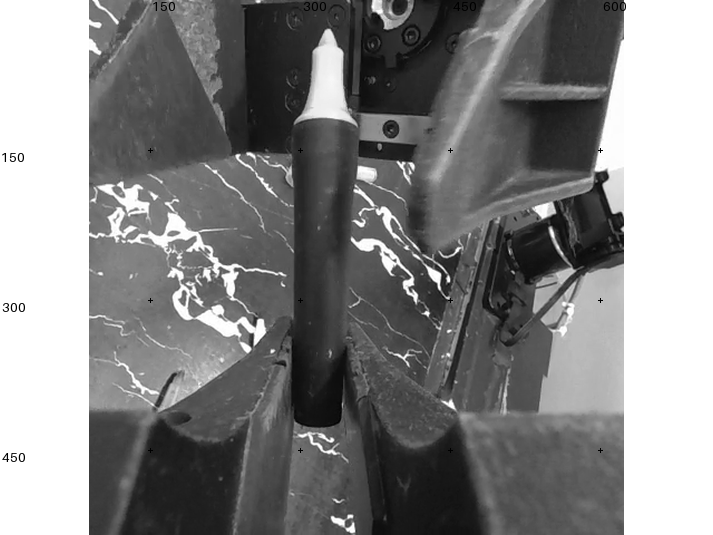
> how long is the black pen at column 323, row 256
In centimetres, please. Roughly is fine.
10 cm
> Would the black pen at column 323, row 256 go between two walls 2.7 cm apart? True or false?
True
